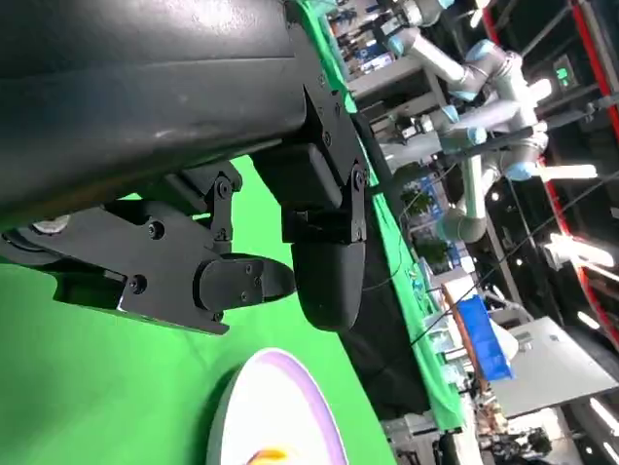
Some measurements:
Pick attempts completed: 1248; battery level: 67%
Is the gap between the camera and the spot at pixel column 463, row 304 smaller than 21 inches? Write 1 for yes and 0 for no.
0

Can you tell if the plate near column 279, row 412 is more than 7 inches away from the camera? Write 1 for yes and 0 for no.
1

Okay, the spot at pixel column 56, row 370 versus the spot at pixel column 237, row 402: which one's closer to the camera?
spot at pixel column 56, row 370

Which has the larger depth value, the spot at pixel column 499, row 433 or the spot at pixel column 466, row 129?
spot at pixel column 499, row 433

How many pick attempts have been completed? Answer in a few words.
1248 pick attempts

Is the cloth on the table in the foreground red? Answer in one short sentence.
No, the cloth is green.

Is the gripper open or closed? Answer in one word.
Closed

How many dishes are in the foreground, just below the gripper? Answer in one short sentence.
There is one dish just below the gripper.

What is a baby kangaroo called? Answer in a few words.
A joey

